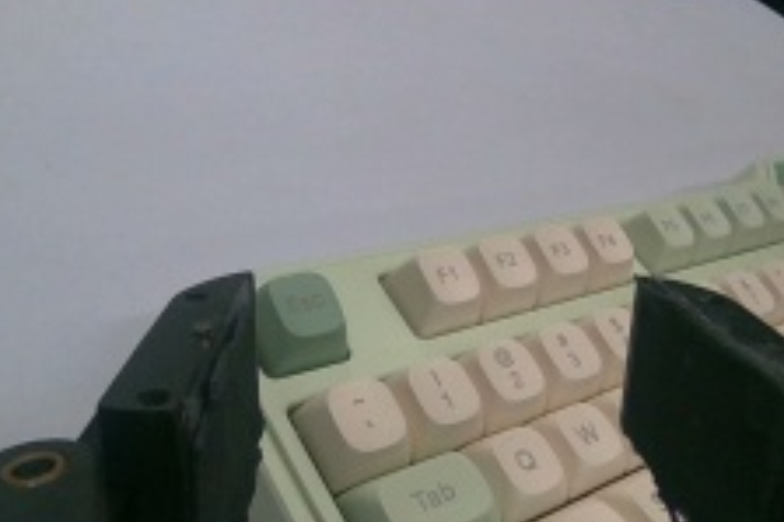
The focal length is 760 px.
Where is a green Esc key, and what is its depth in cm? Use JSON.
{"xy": [302, 324], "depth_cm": 15.0}
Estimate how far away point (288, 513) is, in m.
0.13
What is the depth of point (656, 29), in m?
0.47
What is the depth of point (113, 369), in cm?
17.6
